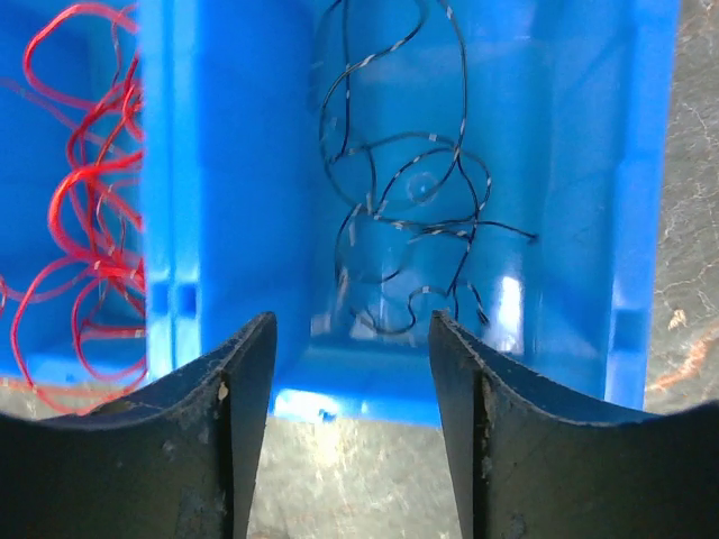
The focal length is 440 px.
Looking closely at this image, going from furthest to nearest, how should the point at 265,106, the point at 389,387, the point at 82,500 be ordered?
the point at 389,387 > the point at 265,106 > the point at 82,500

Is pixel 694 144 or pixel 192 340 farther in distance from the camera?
pixel 694 144

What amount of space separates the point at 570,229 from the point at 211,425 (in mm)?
148

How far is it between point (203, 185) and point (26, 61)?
170 mm

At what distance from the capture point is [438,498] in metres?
0.26

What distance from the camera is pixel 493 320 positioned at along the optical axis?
232mm

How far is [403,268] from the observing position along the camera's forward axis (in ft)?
0.79

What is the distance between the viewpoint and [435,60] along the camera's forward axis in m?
0.23

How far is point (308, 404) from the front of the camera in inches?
8.14

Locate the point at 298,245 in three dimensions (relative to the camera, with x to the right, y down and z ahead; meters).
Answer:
(-0.031, -0.013, 0.230)

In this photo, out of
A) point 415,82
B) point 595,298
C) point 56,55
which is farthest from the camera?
point 56,55

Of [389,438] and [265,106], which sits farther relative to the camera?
[389,438]

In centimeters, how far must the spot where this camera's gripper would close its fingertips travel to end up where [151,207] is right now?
8.1

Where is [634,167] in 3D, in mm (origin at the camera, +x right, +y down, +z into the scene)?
(75, -28, 118)

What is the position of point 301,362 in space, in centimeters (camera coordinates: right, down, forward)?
(-3.0, 4.9, 23.6)

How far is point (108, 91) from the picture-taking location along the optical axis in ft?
0.89

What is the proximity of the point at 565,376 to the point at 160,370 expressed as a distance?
0.15 m

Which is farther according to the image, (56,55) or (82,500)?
(56,55)

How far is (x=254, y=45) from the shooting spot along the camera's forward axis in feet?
0.58

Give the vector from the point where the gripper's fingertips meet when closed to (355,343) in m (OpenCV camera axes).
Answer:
(0.001, 0.023, 0.103)

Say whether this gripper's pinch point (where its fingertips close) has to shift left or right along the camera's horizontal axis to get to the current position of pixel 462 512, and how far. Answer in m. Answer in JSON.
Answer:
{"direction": "right", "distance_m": 0.028}

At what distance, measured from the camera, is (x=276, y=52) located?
194mm

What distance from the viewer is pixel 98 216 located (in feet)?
0.92

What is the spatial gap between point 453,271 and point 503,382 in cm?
15.2

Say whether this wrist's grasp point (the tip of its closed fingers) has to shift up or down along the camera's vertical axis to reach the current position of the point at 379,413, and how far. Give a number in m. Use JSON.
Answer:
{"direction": "down", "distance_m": 0.047}

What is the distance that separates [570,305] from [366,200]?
11.9 centimetres
